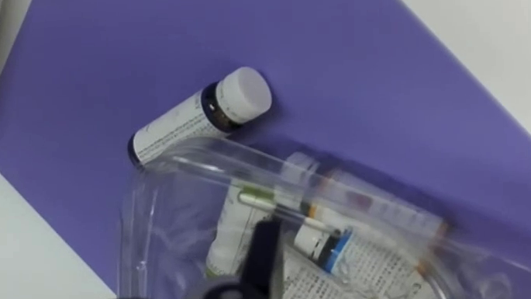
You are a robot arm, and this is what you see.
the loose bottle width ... 0.8 inches
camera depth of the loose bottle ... 9.8 inches
